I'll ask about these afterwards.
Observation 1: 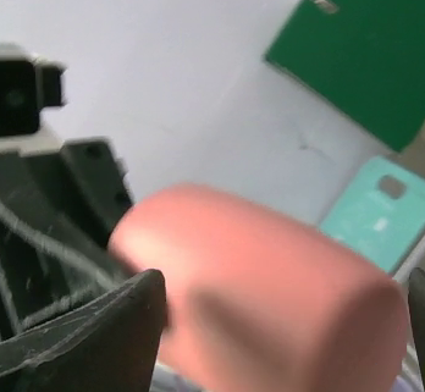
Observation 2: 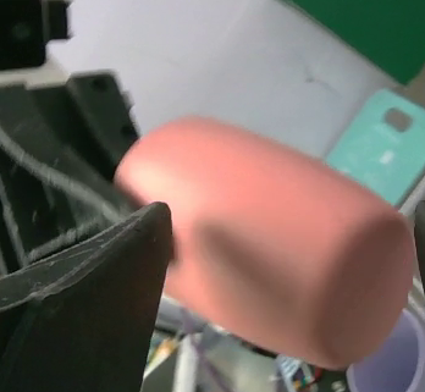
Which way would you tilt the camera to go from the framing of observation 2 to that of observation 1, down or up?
up
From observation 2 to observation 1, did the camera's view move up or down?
up
